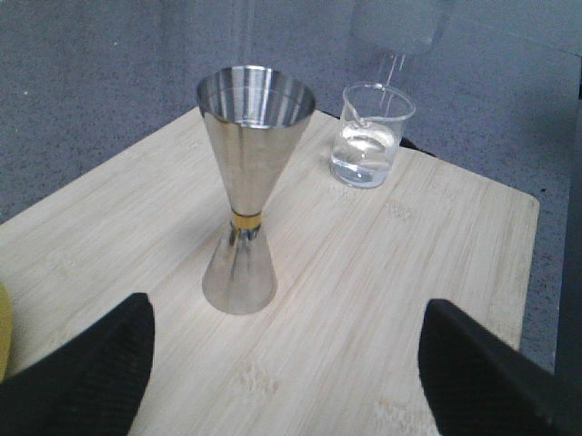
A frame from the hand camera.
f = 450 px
Which is the far one, pixel (387, 318) or pixel (454, 351)? Tell me briefly. Farther: pixel (387, 318)
depth check: pixel (34, 276) beyond pixel (505, 123)? No.
Given 10 cm, is pixel (371, 378) nearer the camera than that? No.
What's the distance from my viewpoint to pixel (255, 64)? Tell me briefly. 50.0 cm from the camera.
How far is pixel (52, 337) from me, looking through this camera? Tell me briefly. Approximately 20.7 cm.
